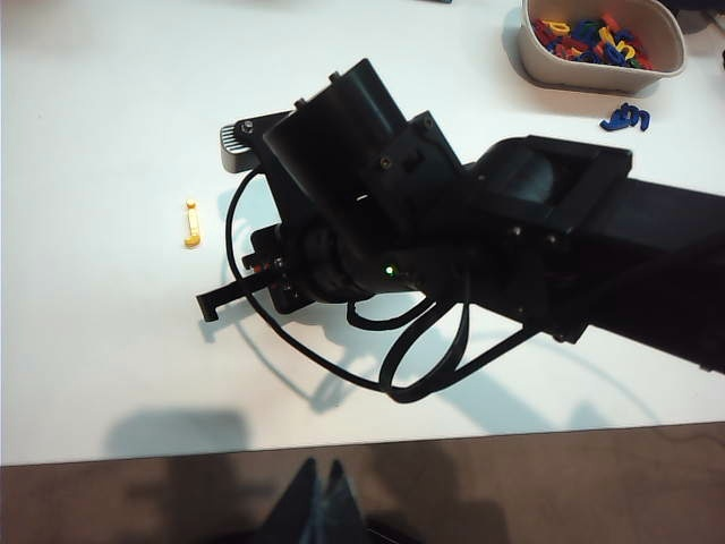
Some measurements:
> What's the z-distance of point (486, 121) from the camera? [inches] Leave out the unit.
21.0
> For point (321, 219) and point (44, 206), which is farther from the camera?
point (44, 206)
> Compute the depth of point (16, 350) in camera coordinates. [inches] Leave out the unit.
14.8
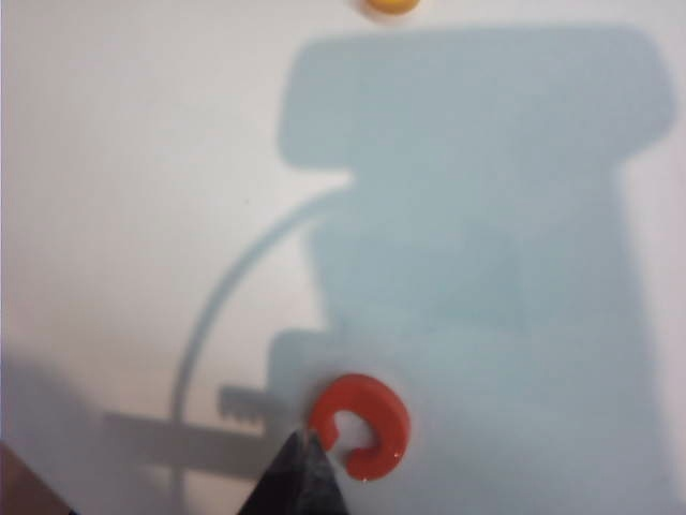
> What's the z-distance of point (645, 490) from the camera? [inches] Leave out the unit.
4.1
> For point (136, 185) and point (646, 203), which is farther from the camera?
point (136, 185)
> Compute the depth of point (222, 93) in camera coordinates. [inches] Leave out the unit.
4.6
